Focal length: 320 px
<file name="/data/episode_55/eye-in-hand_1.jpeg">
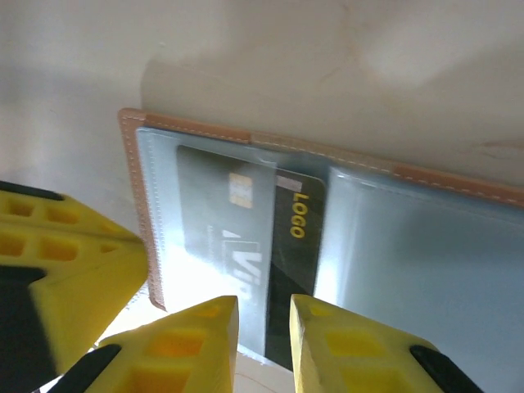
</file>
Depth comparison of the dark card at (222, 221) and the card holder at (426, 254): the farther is the dark card.
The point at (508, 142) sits 2.8 in from the camera.
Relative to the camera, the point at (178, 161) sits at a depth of 4.6 in.
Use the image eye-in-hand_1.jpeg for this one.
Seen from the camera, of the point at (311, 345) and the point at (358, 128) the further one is the point at (358, 128).
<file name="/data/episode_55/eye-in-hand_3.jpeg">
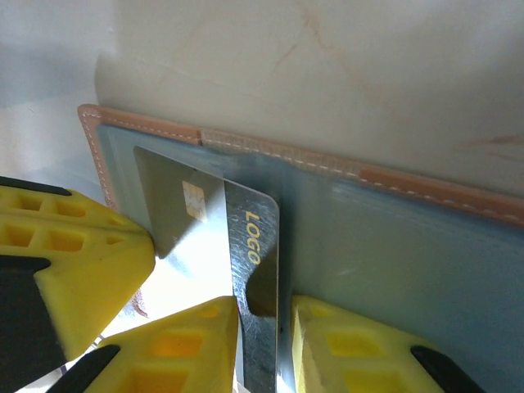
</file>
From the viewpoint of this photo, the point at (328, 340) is 2.7 in away.
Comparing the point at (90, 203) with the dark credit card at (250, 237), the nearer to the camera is the dark credit card at (250, 237).
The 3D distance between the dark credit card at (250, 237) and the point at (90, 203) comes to 2.9 in.
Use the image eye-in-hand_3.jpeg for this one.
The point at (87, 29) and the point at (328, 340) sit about 4.3 in from each other.
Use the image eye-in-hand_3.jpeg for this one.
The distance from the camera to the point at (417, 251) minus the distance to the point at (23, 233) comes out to -1.3 in.
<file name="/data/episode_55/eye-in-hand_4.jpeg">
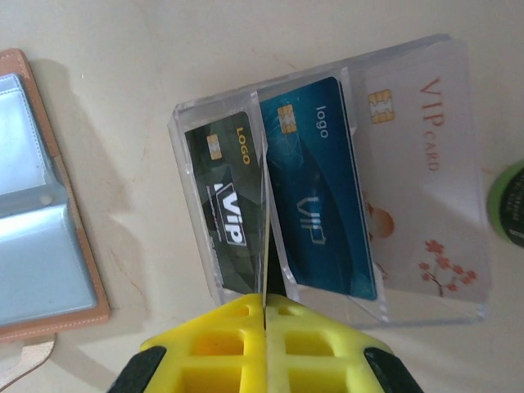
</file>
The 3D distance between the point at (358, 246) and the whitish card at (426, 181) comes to 1.3 in.
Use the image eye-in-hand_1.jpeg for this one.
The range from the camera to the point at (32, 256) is 3.5 in.
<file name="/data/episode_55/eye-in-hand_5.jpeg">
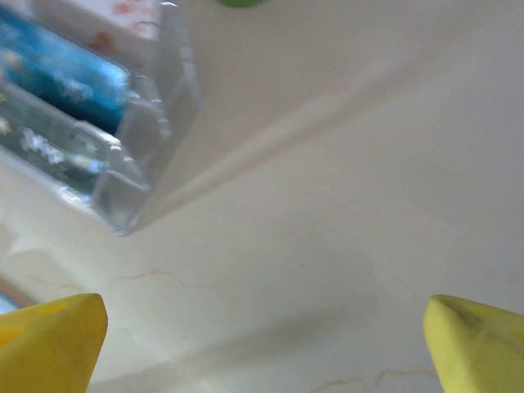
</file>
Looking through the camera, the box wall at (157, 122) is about 7.2 in away.
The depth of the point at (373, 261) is 6.9 in.
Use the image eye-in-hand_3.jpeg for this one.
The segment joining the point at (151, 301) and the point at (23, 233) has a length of 2.7 in.
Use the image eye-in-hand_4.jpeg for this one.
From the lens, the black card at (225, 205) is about 5.9 in away.
